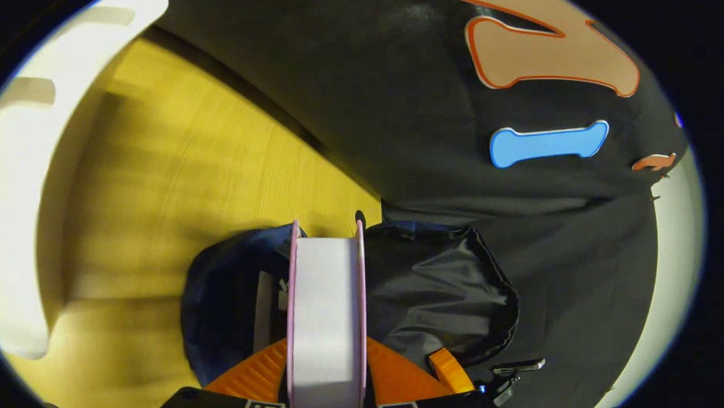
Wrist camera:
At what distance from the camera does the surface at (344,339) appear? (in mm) 103
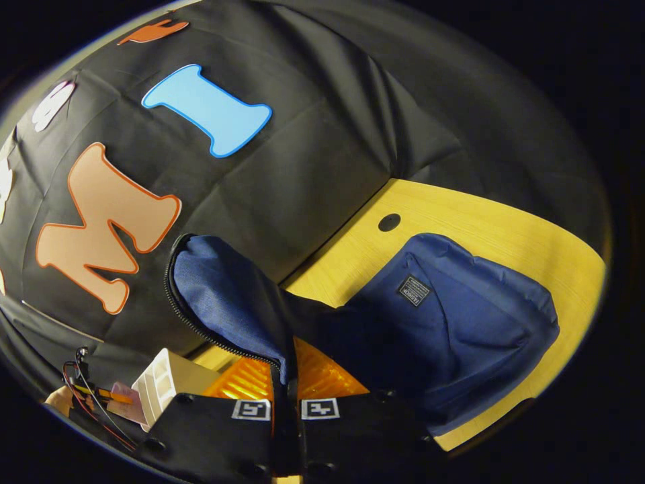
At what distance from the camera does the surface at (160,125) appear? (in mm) 283
